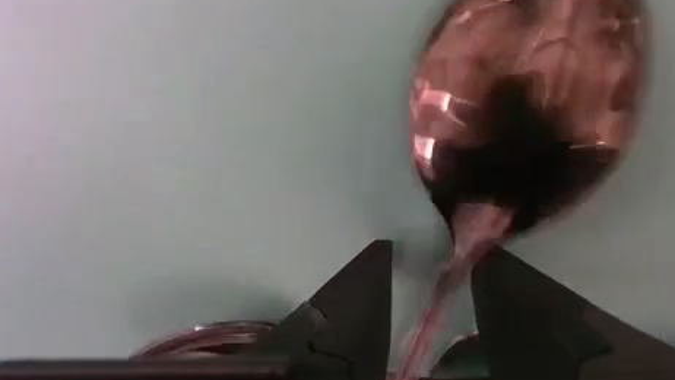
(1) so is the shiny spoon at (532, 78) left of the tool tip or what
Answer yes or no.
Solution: No.
